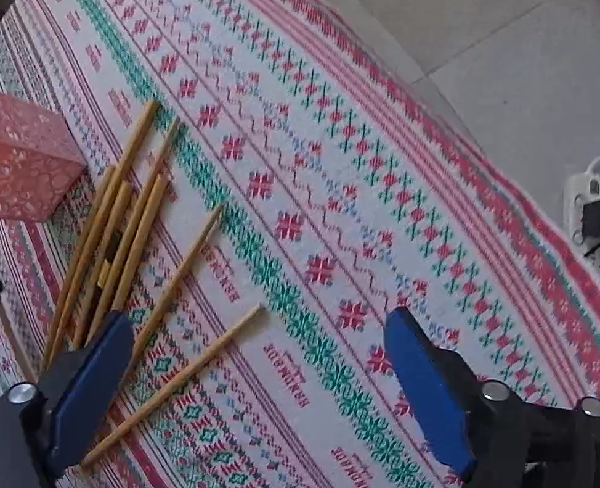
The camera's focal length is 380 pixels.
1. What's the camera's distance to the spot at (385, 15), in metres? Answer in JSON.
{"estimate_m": 0.451}
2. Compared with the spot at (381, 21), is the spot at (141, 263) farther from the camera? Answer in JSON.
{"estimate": false}
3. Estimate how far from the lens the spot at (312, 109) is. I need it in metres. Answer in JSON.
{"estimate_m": 0.201}
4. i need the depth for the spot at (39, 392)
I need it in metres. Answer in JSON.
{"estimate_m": 0.066}
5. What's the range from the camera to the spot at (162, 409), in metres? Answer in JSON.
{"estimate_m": 0.224}
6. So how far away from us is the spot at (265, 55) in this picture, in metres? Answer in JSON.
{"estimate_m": 0.211}
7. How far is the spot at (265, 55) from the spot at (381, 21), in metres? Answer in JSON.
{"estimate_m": 0.336}
